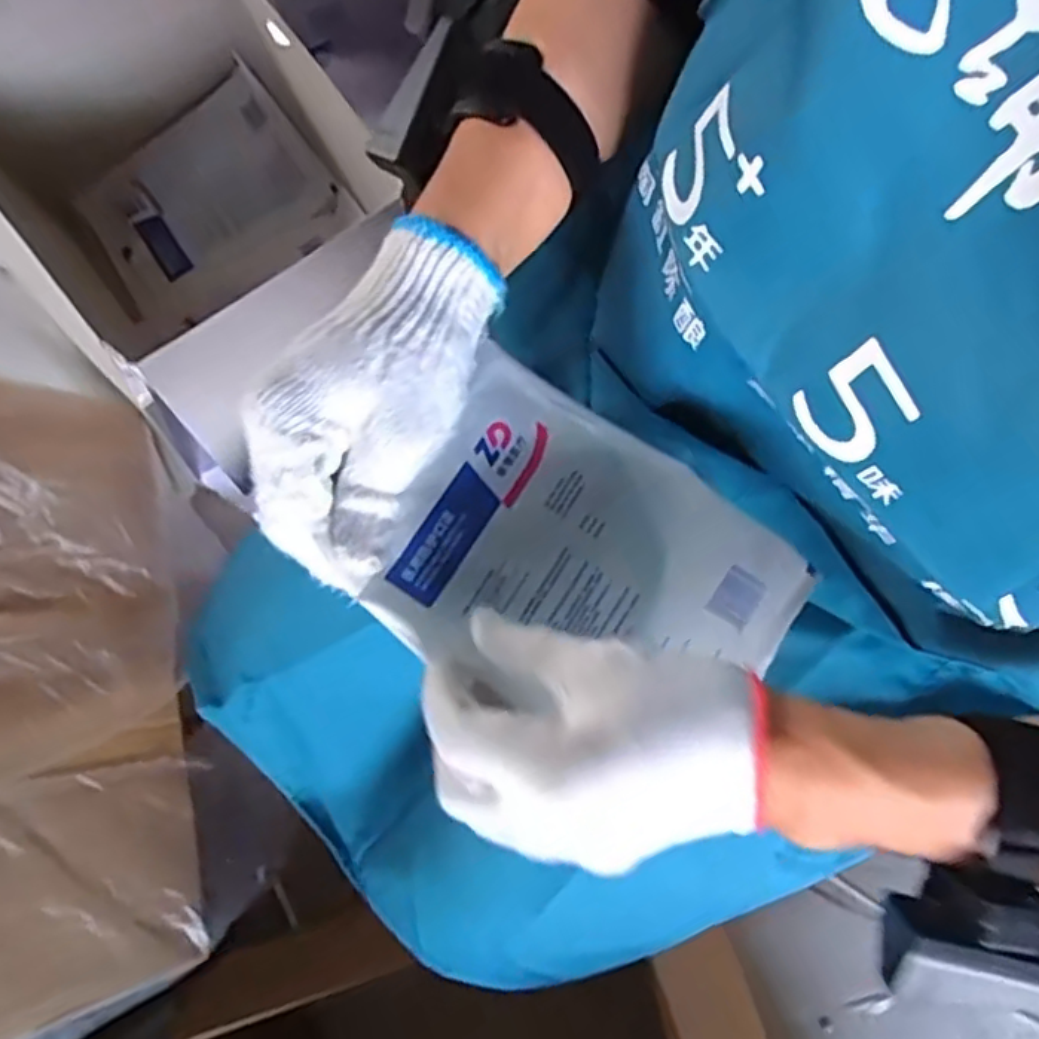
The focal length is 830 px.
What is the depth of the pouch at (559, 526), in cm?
36.2
